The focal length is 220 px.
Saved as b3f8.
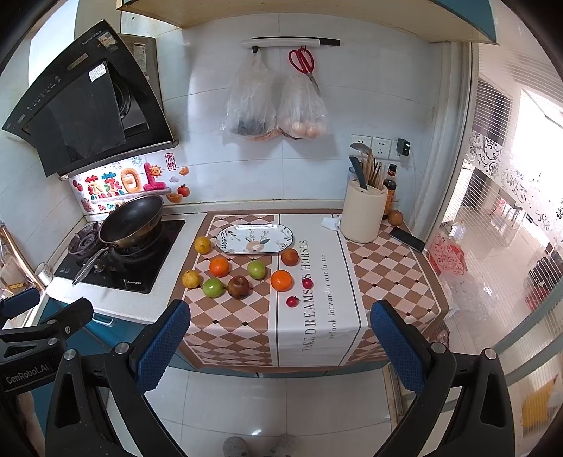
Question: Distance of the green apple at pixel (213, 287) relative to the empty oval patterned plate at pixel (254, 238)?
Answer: Around 0.273 meters, point to point.

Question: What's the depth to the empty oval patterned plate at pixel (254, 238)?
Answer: Its depth is about 0.815 meters.

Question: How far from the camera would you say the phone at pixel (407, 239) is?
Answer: It's roughly 0.782 meters from the lens.

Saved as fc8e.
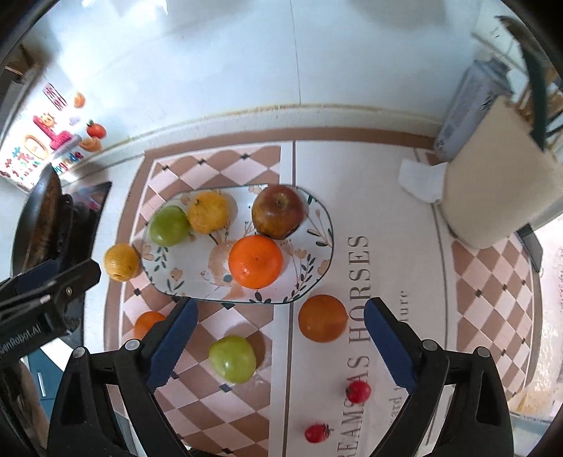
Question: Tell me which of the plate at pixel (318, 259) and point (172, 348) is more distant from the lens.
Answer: I think the plate at pixel (318, 259).

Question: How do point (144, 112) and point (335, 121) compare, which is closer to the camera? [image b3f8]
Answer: Should be point (144, 112).

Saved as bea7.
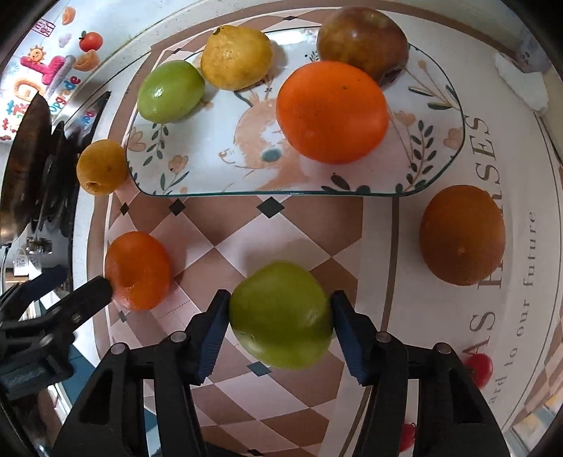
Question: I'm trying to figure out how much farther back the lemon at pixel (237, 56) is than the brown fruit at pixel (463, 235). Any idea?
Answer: The lemon at pixel (237, 56) sits 0.034 meters further back.

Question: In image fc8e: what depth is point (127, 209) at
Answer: Point (127, 209) sits about 0.360 meters away.

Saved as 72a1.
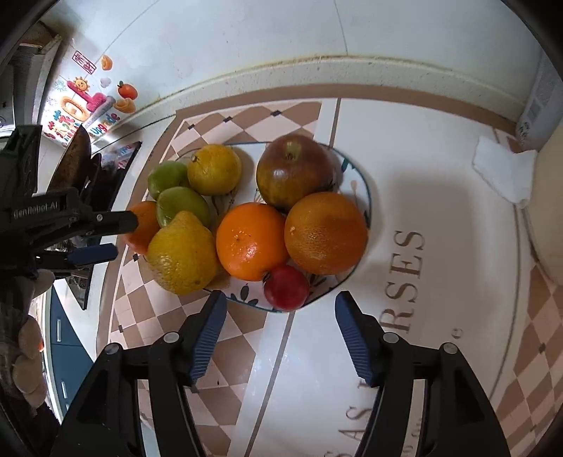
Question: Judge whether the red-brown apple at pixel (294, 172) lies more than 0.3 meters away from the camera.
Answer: no

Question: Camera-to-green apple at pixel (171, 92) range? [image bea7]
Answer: The green apple at pixel (171, 92) sits about 0.126 meters away.

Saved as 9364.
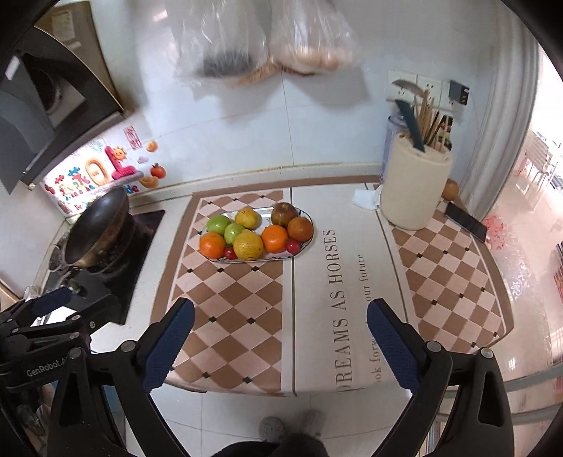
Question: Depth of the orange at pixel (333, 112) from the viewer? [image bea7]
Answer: About 0.087 meters.

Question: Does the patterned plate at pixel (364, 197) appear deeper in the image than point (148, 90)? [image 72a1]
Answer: no

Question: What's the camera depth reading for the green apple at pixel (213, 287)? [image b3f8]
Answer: It's roughly 0.607 meters from the lens.

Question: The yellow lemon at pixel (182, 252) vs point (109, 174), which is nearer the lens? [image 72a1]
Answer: Should be the yellow lemon at pixel (182, 252).

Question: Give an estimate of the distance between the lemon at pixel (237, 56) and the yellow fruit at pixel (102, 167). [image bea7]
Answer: Close to 0.160 meters.

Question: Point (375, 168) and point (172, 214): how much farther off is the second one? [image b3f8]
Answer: Depth difference is 0.301 meters.

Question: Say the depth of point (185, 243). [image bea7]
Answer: 0.167 meters, roughly.

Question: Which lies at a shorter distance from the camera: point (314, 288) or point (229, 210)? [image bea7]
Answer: The closer one is point (314, 288).

